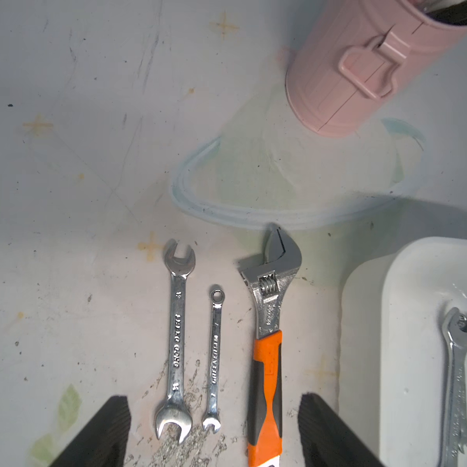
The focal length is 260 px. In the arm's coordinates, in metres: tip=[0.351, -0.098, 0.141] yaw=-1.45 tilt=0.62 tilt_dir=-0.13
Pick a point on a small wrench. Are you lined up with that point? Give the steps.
Small wrench: at (212, 420)
Spot straight below the gripper: (187, 329)
Error right in the image ≈ 0.021 m
Error up in the image ≈ -0.069 m
Image right, in the arm's axes = (cos(yaw), sin(yaw)) = (cos(-1.45), sin(-1.45)) = (0.121, -0.993)
Image up, in the arm's axes = (-sin(yaw), cos(yaw)) = (0.993, 0.121)
Move = error right × image right + error up × image up = 0.021 × (0.121, -0.993) + (-0.069) × (0.993, 0.121) = (-0.066, -0.029) m
Goal = tip + move = (0.351, -0.098) + (-0.066, -0.029) = (0.285, -0.127) m
Length of the move = √((-0.066)² + (-0.029)²) = 0.072 m
Lined up (within 0.02 m)? 0.072 ≥ 0.02, so no
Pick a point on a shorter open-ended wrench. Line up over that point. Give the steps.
Shorter open-ended wrench: at (459, 326)
Spot straight below the gripper: (187, 329)
Error right in the image ≈ 0.272 m
Error up in the image ≈ -0.004 m
Image right, in the arm's axes = (cos(yaw), sin(yaw)) = (cos(-1.45), sin(-1.45)) = (0.121, -0.993)
Image up, in the arm's axes = (-sin(yaw), cos(yaw)) = (0.993, 0.121)
Move = error right × image right + error up × image up = 0.272 × (0.121, -0.993) + (-0.004) × (0.993, 0.121) = (0.029, -0.271) m
Goal = tip + move = (0.351, -0.098) + (0.029, -0.271) = (0.380, -0.369) m
Length of the move = √(0.029² + (-0.271)²) = 0.273 m
Lined up already (within 0.02 m)? 0.273 ≥ 0.02, so no
